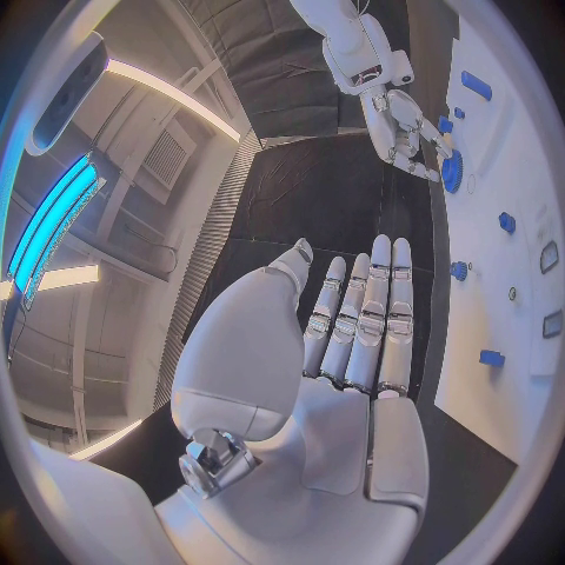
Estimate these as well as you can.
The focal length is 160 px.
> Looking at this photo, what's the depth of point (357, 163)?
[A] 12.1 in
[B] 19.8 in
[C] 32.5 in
C
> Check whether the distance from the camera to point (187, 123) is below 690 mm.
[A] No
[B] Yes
A
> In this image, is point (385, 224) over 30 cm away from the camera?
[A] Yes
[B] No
A
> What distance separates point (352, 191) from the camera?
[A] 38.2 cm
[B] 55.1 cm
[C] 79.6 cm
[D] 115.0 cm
C
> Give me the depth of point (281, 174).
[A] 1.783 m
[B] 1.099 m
B
